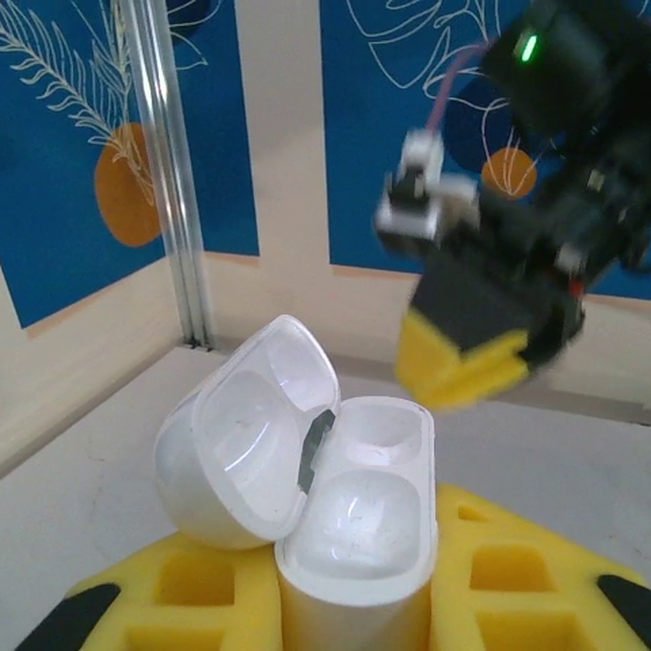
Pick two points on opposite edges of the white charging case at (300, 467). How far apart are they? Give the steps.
Real size ≈ 3.7 cm
Opposite edges: (215, 374), (417, 595)
Size in the image = √((417 - 215)² + (595 - 374)²) = 299 px
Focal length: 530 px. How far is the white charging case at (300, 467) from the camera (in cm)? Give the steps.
Distance from the camera = focal length × real size / size in the image = 530 × 3.7 / 299 = 6.6 cm
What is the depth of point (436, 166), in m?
0.306
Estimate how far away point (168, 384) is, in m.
0.716
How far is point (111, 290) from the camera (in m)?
0.707
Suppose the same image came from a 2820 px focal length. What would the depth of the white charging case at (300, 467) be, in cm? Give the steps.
Distance from the camera = focal length × real size / size in the image = 2820 × 3.7 / 299 = 34.9 cm
